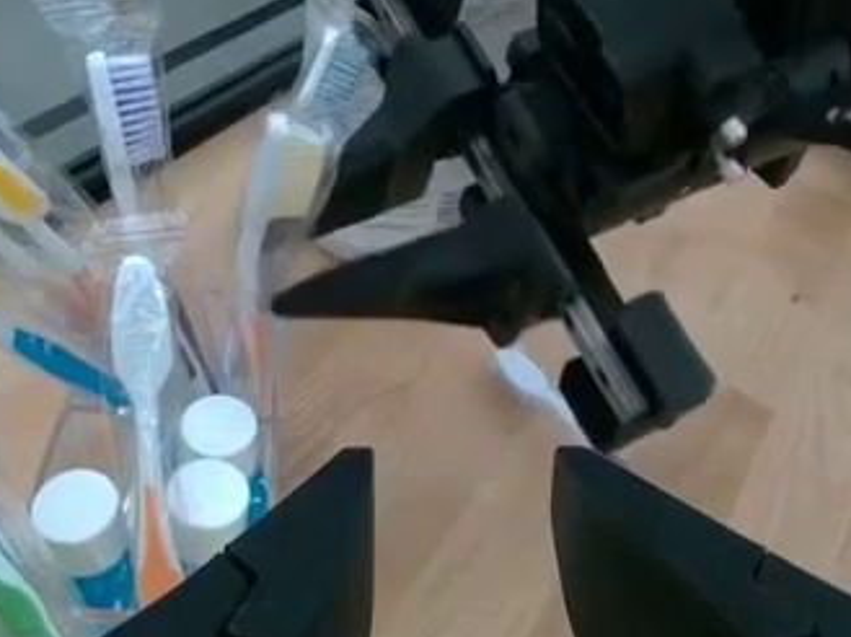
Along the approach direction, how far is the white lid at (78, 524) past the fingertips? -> 8.9 cm
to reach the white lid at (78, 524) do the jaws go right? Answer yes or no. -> No
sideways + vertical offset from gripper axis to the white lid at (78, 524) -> 8.9 cm to the left, 6.6 cm down
